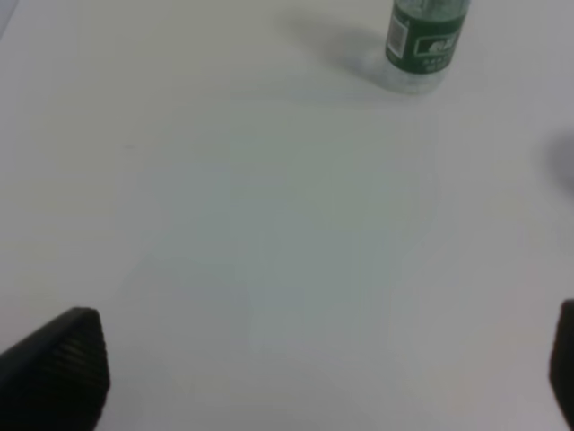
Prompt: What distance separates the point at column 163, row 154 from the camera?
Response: I'd estimate 0.408 metres.

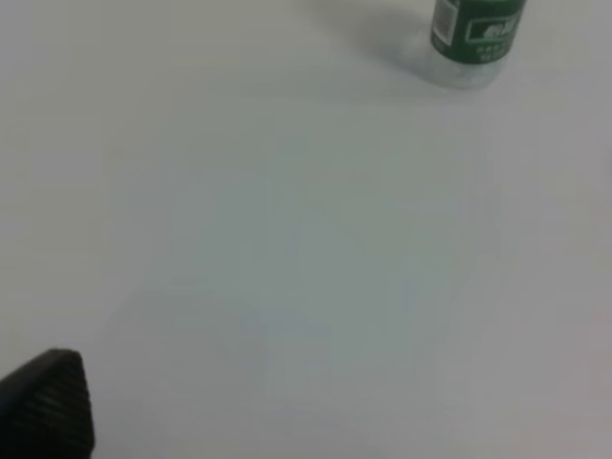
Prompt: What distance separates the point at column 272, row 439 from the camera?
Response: I'd estimate 0.296 metres.

